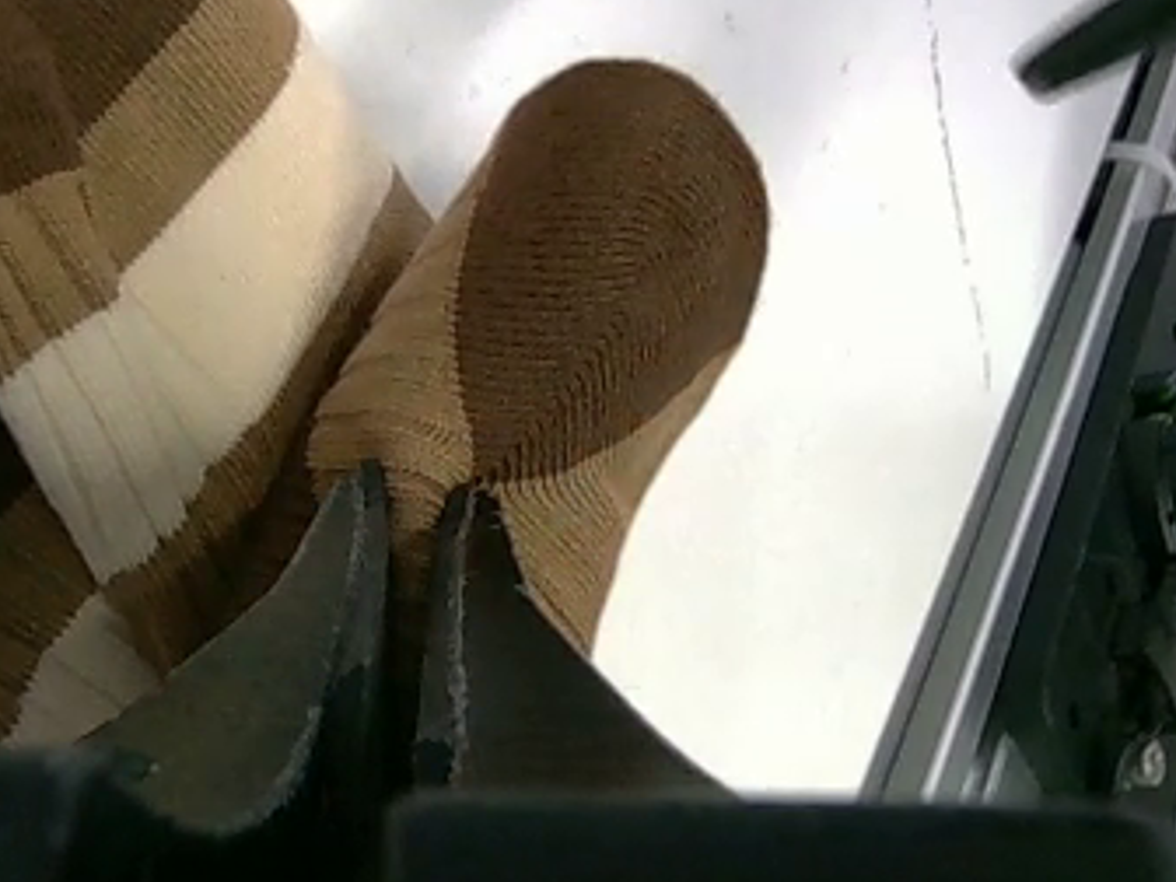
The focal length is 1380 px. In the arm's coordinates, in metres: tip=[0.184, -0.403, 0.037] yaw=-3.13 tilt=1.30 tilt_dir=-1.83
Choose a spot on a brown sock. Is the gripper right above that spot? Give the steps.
Brown sock: at (561, 327)
Going straight down, the gripper lands at: (267, 544)
Gap right in the image: about 0.001 m
Gap up in the image: about 0.018 m
Image right, in the arm's axes = (cos(yaw), sin(yaw)) = (cos(-3.13), sin(-3.13)) = (-1.000, -0.012)
Image up, in the arm's axes = (-sin(yaw), cos(yaw)) = (0.012, -1.000)
Move = gap right * image right + gap up * image up = 0.001 * (-1.000, -0.012) + 0.018 * (0.012, -1.000) = (-0.001, -0.018) m
Target = tip + move = (0.184, -0.403) + (-0.001, -0.018) = (0.183, -0.421) m
Distance to move = sqrt((-0.001)^2 + (-0.018)^2) = 0.018 m
Lined up (within 0.02 m)? 0.018 < 0.02, so yes
